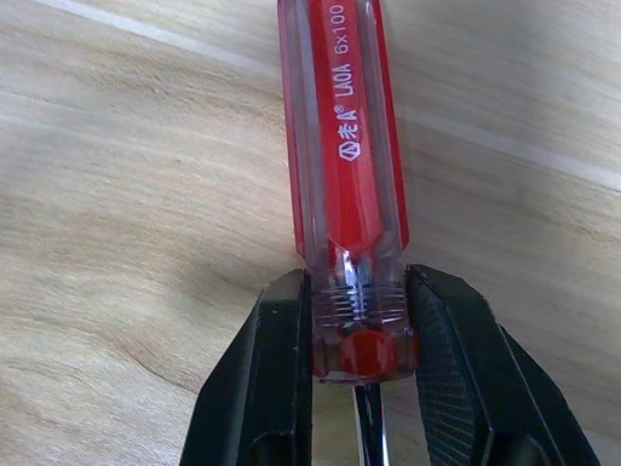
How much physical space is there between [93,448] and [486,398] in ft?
0.27

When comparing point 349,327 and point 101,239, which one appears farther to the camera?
point 101,239

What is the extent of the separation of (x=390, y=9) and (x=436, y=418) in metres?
0.10

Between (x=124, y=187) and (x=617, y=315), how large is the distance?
0.12 metres

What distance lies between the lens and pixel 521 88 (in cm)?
12.5

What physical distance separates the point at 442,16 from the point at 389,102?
1.73 inches

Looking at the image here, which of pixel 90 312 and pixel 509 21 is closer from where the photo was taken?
pixel 90 312

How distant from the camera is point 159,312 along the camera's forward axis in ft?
0.35

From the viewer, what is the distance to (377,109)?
9.9cm

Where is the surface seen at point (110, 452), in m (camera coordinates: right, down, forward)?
(-0.043, 0.047, 0.100)

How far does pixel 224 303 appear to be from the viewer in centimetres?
10.8

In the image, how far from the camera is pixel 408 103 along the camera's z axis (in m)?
0.12

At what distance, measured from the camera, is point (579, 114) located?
12.5cm

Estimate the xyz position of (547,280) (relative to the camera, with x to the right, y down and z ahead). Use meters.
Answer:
(0.057, 0.011, 0.113)

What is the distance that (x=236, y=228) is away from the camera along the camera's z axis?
0.11 meters

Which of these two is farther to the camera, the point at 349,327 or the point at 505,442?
the point at 349,327

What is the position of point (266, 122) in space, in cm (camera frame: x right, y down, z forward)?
(-1.1, -2.7, 11.9)

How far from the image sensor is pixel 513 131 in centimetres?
12.2

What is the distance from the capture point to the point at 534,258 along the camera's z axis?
0.11 meters

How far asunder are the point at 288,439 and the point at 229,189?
0.07 metres

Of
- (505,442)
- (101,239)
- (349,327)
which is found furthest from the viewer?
(101,239)

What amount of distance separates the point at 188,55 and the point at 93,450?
9.6 centimetres

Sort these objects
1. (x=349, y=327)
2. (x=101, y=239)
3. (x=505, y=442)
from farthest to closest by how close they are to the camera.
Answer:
(x=101, y=239)
(x=349, y=327)
(x=505, y=442)
